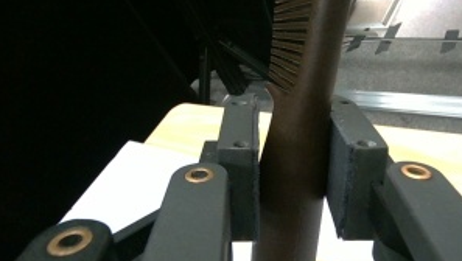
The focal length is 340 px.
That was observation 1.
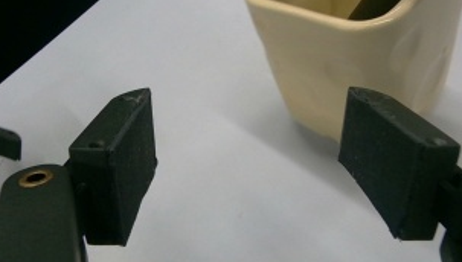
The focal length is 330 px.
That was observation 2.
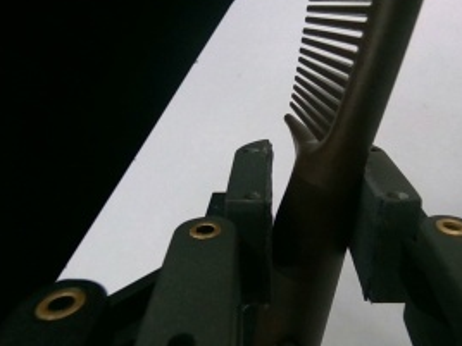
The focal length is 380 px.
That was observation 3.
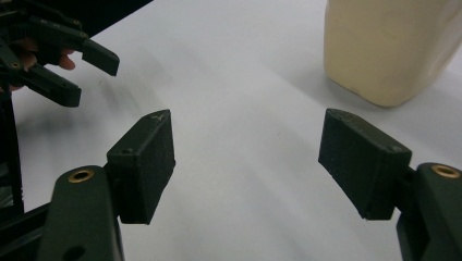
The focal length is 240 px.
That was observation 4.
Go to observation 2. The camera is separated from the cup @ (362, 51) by 13.2 cm.
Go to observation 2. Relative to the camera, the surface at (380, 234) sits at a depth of 18.3 cm.
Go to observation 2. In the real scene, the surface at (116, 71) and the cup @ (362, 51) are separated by 29.2 cm, point to point.
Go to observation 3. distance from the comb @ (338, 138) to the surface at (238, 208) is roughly 2.9 cm
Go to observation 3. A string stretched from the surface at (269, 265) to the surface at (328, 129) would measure 3.6 cm.
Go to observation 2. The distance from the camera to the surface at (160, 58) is 34.4 cm.
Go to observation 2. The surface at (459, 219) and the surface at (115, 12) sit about 45.9 cm from each other.
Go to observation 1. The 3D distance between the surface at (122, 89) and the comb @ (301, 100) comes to 122.4 cm.
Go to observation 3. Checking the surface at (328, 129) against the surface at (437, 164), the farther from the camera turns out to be the surface at (437, 164).
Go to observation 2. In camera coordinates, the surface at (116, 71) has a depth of 36.1 cm.
